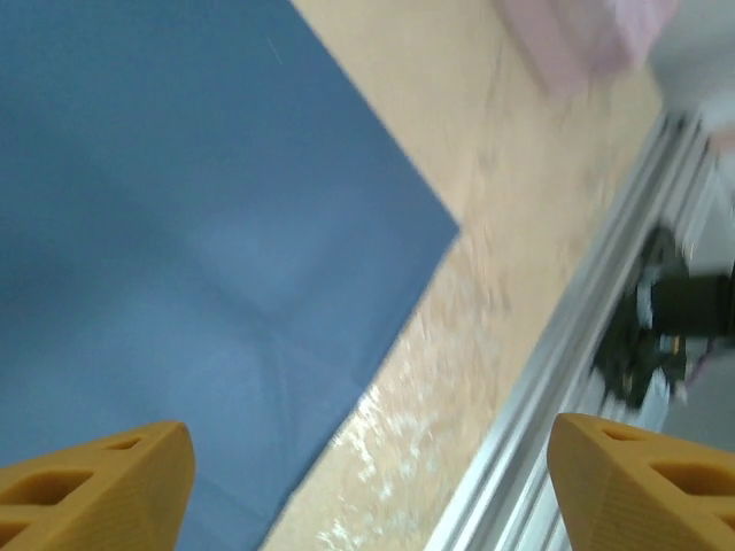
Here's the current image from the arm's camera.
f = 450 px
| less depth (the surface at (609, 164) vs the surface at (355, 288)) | The surface at (355, 288) |
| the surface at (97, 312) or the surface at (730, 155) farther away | The surface at (730, 155) |
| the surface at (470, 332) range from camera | 287mm |
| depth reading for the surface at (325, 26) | 248mm |
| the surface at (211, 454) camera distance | 190mm |
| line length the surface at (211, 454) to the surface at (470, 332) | 169mm |
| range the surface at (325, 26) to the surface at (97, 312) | 189mm |
